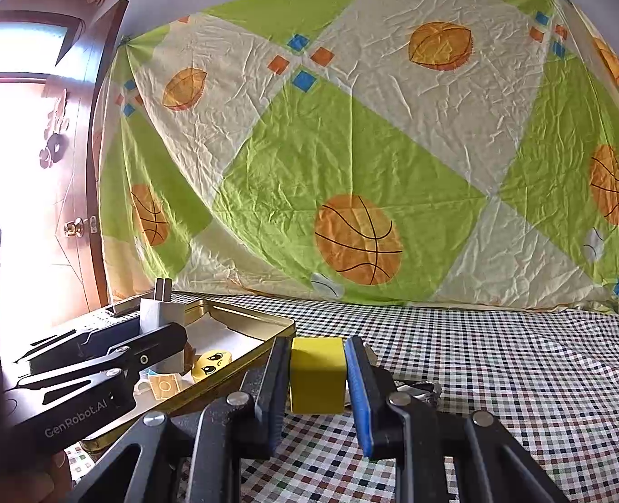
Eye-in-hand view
What's the distance between pixel <209, 142> and pixel <126, 252>, in mm? Answer in a sentence.
Measured in 3D, the distance from pixel <209, 142> to pixel <126, 252> is 428 mm.
Which is nearer to us in this shot, pixel <252, 318> or pixel <126, 252>? Answer in a sentence.
Between pixel <126, 252> and pixel <252, 318>, the nearer to the camera turns out to be pixel <252, 318>.
So which is further, pixel <260, 265> or pixel <405, 71>? Answer in a sentence.
Between pixel <260, 265> and pixel <405, 71>, the one lying at greater depth is pixel <260, 265>.
How far back from the lens is pixel <250, 455>, in mm? Answer in a sentence.
From the lens, pixel <250, 455> is about 61 mm away.
